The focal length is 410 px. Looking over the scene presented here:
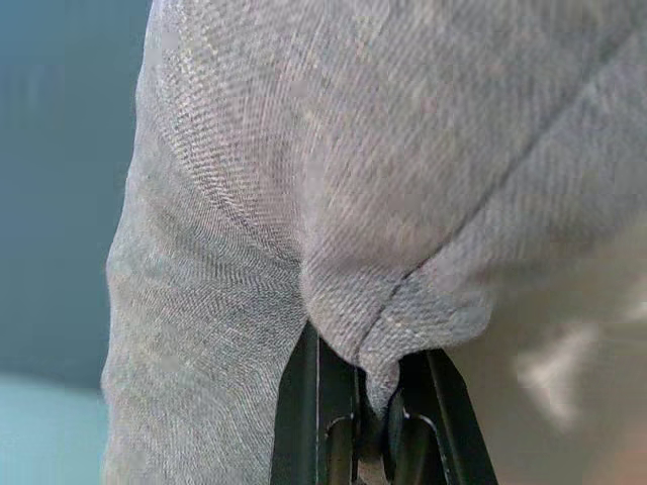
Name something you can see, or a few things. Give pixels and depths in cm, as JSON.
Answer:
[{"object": "pillow", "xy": [304, 172], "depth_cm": 6.5}]

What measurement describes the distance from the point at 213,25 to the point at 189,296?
6.4 cm

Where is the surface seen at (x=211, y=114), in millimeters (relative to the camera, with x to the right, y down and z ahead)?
(-20, -22, 73)

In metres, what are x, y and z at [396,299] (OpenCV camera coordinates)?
(0.011, 0.009, 0.062)

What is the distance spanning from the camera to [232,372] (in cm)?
10.3

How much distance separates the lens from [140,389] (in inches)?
4.67

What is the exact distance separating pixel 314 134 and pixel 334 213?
0.48 inches

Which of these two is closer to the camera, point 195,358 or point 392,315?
point 392,315

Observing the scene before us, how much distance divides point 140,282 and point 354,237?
8.0cm

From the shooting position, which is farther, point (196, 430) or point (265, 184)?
point (196, 430)

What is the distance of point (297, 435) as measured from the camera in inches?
2.50

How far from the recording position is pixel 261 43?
63 millimetres

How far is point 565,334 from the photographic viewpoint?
10.8cm

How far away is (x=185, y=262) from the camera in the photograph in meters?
0.10

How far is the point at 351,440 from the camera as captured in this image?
6.7 cm

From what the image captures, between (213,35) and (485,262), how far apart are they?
0.185 feet

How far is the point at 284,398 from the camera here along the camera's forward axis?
0.228ft

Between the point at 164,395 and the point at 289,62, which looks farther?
the point at 164,395
